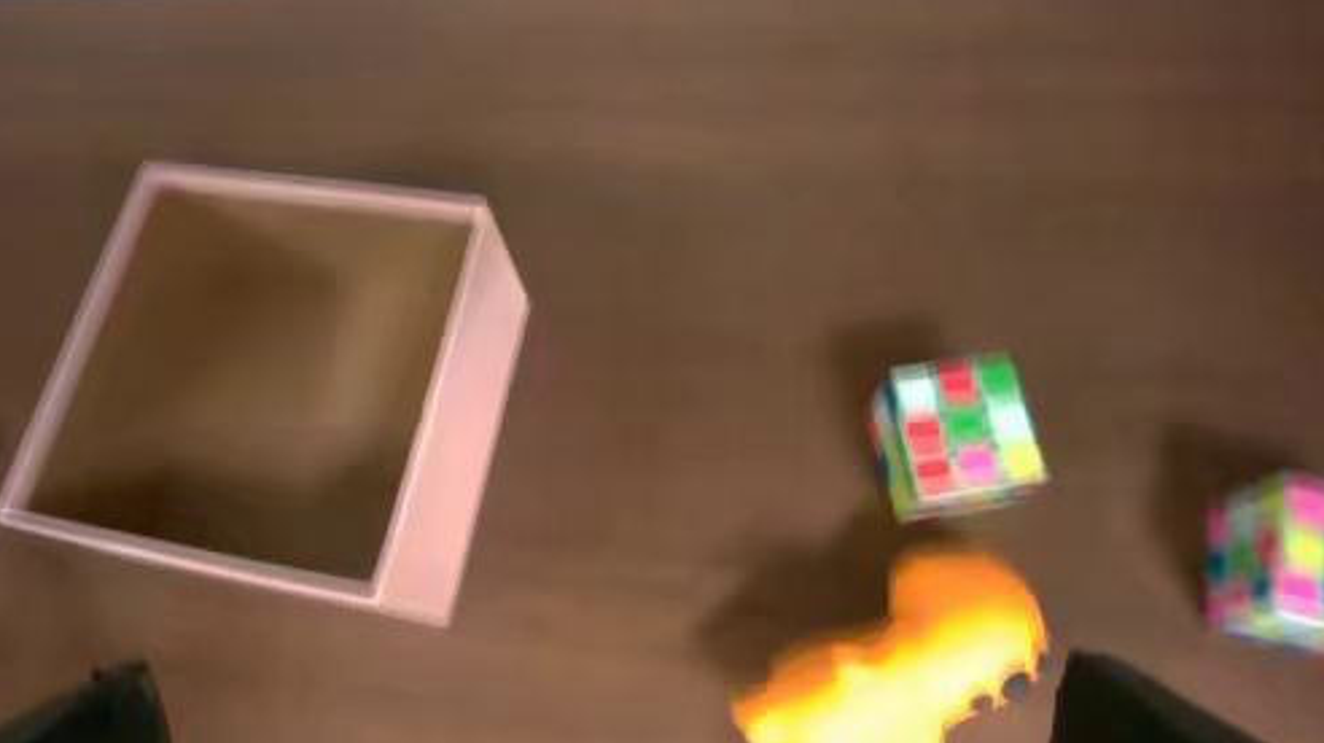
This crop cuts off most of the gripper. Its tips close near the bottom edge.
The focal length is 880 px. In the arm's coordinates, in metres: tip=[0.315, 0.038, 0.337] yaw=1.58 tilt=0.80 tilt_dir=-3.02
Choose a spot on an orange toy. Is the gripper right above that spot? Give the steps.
Orange toy: at (854, 709)
Where the gripper would land: (673, 718)
Offset right in the image ≈ 0.076 m
Offset up in the image ≈ 0.003 m
Image right, in the arm's axes = (cos(yaw), sin(yaw)) = (cos(1.58), sin(1.58)) = (-0.009, 1.000)
Image up, in the arm's axes = (-sin(yaw), cos(yaw)) = (-1.000, -0.009)
Move = offset right × image right + offset up × image up = 0.076 × (-0.009, 1.000) + 0.003 × (-1.000, -0.009) = (-0.004, 0.076) m
Target = tip + move = (0.315, 0.038) + (-0.004, 0.076) = (0.311, 0.114) m
Length of the move = √((-0.004)² + 0.076²) = 0.076 m
Lined up (within 0.02 m)? 0.076 ≥ 0.02, so no
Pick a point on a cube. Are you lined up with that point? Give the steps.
Cube: at (1322, 563)
Where the gripper would land: (673, 718)
Offset right in the image ≈ 0.278 m
Offset up in the image ≈ 0.061 m
Image right, in the arm's axes = (cos(yaw), sin(yaw)) = (cos(1.58), sin(1.58)) = (-0.009, 1.000)
Image up, in the arm's axes = (-sin(yaw), cos(yaw)) = (-1.000, -0.009)
Move = offset right × image right + offset up × image up = 0.278 × (-0.009, 1.000) + 0.061 × (-1.000, -0.009) = (-0.064, 0.277) m
Target = tip + move = (0.315, 0.038) + (-0.064, 0.277) = (0.251, 0.315) m
Length of the move = √((-0.064)² + 0.277²) = 0.284 m
Lined up (within 0.02 m)? 0.284 ≥ 0.02, so no
